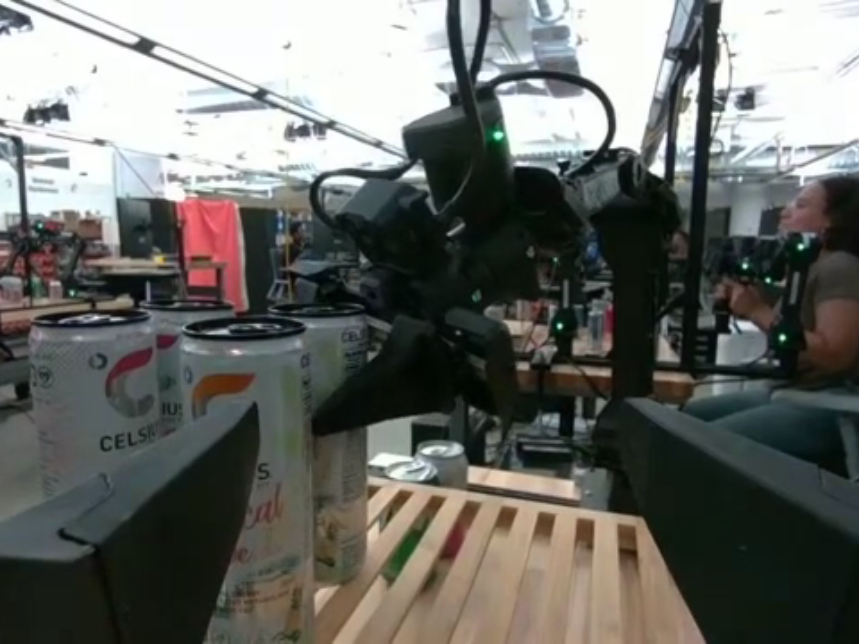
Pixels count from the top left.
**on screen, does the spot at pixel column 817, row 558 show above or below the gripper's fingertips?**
Below

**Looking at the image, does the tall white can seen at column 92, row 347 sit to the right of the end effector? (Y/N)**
N

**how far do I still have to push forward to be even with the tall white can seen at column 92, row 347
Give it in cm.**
14.8 centimeters

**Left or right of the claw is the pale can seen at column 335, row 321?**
Left

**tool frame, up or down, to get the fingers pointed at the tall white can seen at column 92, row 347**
Down

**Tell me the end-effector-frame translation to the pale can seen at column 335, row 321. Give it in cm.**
3.9 centimeters left, then 4.1 centimeters down, then 17.7 centimeters forward

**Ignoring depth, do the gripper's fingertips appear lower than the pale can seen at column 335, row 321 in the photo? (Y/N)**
Y

